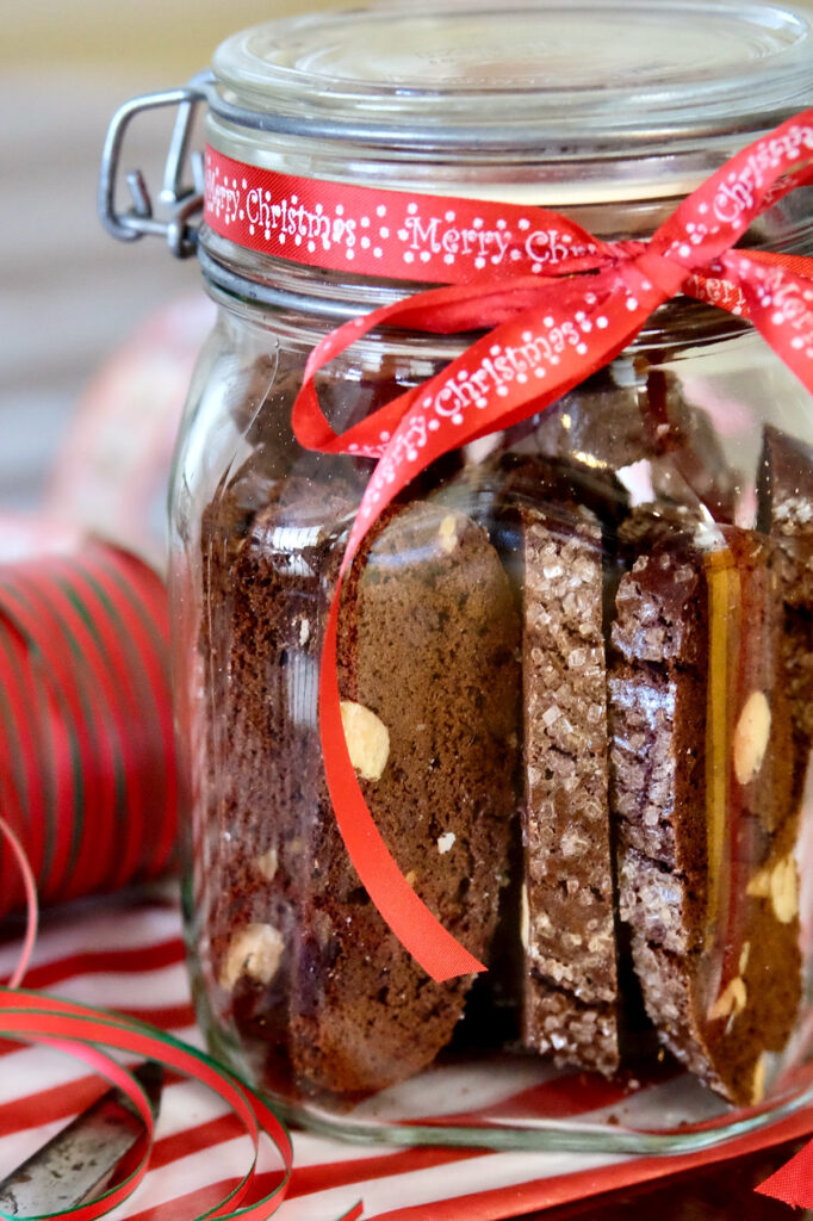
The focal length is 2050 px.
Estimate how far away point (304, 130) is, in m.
0.299
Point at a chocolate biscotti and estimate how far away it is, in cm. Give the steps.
Position in the image: (405, 778)
Edge pixels: (333, 1090), (391, 514)
Size in pixels = sqrt((391 - 333)**2 + (1090 - 514)**2) = 579 px
Real size ~ 9.0 cm
Distance from the camera = focal length * real size / size in pixels = 2050 * 9.0 / 579 = 31.9 cm
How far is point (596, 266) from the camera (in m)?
0.294
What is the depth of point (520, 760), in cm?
31.4
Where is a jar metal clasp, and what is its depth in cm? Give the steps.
Position in the image: (173, 173)
Edge pixels: (149, 233), (168, 91)
Size in pixels = sqrt((168 - 149)**2 + (233 - 91)**2) = 143 px
Real size ~ 2.6 cm
Distance from the camera = focal length * real size / size in pixels = 2050 * 2.6 / 143 = 37.3 cm
